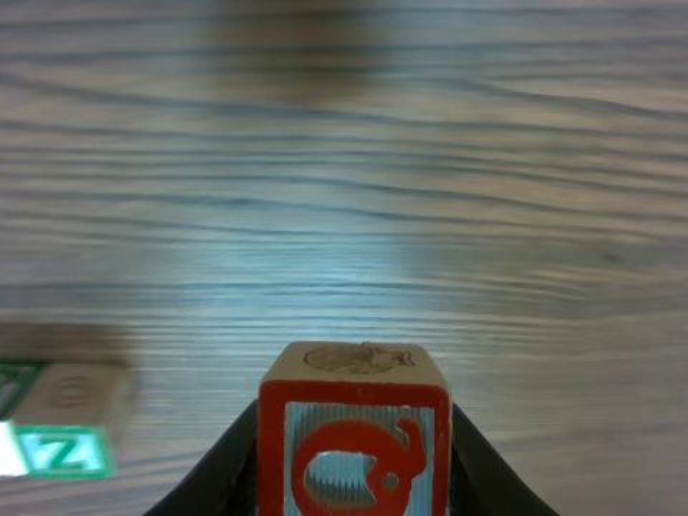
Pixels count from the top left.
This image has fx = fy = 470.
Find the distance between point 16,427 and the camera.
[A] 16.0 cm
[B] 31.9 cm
[A]
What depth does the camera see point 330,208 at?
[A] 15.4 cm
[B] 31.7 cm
[A]
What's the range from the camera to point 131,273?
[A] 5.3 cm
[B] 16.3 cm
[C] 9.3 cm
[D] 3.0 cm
[B]
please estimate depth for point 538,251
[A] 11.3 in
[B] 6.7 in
[B]
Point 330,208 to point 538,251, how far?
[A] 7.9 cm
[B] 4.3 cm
[A]
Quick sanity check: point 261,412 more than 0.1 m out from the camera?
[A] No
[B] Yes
[A]
